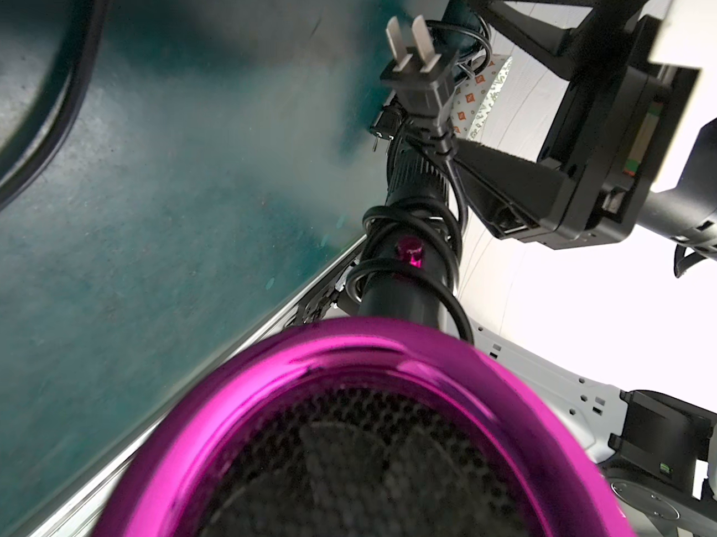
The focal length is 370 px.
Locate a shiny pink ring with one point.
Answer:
[235, 422]

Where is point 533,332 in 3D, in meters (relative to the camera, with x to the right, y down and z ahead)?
(0.347, 0.118, 0.743)

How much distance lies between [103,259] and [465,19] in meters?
0.284

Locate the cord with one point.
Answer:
(408, 217)

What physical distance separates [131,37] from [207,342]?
19.9 centimetres

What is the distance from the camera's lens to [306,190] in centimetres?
27.9

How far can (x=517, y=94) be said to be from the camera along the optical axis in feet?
1.882

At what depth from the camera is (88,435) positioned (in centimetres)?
20.7

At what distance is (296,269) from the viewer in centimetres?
34.8

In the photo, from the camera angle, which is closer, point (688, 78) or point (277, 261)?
point (688, 78)

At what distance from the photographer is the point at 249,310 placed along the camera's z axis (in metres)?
0.304

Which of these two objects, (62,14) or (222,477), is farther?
(62,14)

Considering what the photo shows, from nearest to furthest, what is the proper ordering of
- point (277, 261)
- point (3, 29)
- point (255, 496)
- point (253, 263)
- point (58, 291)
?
point (255, 496) < point (3, 29) < point (58, 291) < point (253, 263) < point (277, 261)

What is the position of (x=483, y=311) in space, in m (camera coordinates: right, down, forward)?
(0.259, 0.082, 0.775)

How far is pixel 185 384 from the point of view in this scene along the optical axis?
10.87 inches

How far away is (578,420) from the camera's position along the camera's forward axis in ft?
1.269

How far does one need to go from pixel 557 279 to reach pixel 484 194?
1.880ft

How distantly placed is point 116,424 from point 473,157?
0.812ft

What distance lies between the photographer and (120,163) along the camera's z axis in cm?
13.7
